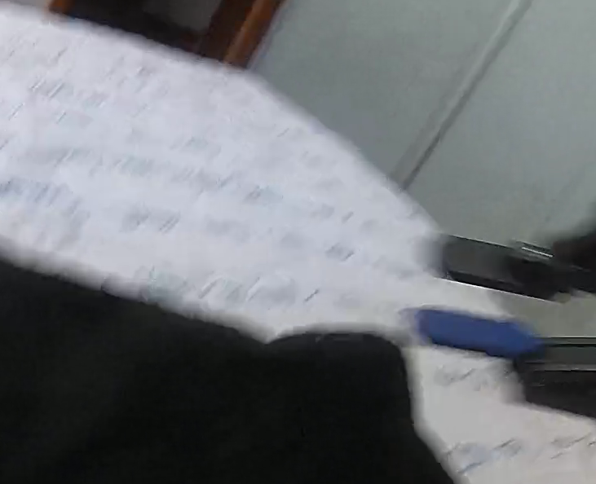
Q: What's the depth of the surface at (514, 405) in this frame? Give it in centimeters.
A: Approximately 42.0 cm.
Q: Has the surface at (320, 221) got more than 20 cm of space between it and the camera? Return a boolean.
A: True
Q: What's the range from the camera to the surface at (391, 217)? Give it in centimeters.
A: Approximately 61.3 cm.
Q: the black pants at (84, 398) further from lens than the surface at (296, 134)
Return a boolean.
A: False
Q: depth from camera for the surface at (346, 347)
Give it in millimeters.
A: Approximately 289 mm.
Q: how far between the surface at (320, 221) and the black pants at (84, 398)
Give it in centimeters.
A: Approximately 34.2 cm.
